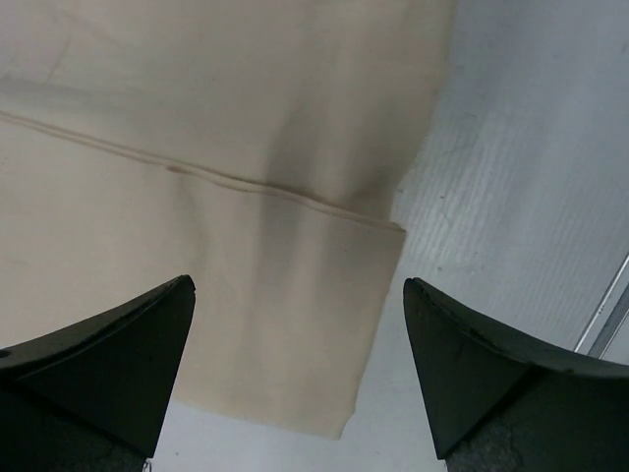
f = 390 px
<question>Quick one: depth of the spot at pixel (x=605, y=204)?
Options: 11.6 cm | 22.8 cm</question>
<answer>22.8 cm</answer>
<question>Quick one: depth of the spot at pixel (x=214, y=450)?
Options: 148.3 cm | 16.0 cm | 33.6 cm | 70.6 cm</question>
<answer>33.6 cm</answer>
<question>Quick one: depth of the spot at pixel (x=30, y=377)?
Options: 1.4 cm | 3.0 cm | 6.4 cm | 13.7 cm</question>
<answer>6.4 cm</answer>
<question>Quick one: depth of the spot at pixel (x=396, y=447)?
Options: 138.7 cm | 65.1 cm | 295.4 cm | 30.6 cm</question>
<answer>30.6 cm</answer>
<question>Quick one: depth of the spot at pixel (x=454, y=56)?
Options: 55.2 cm | 88.9 cm | 34.3 cm | 21.3 cm</question>
<answer>21.3 cm</answer>
<question>Quick one: depth of the spot at pixel (x=391, y=79)?
Options: 22.1 cm | 37.8 cm</question>
<answer>22.1 cm</answer>
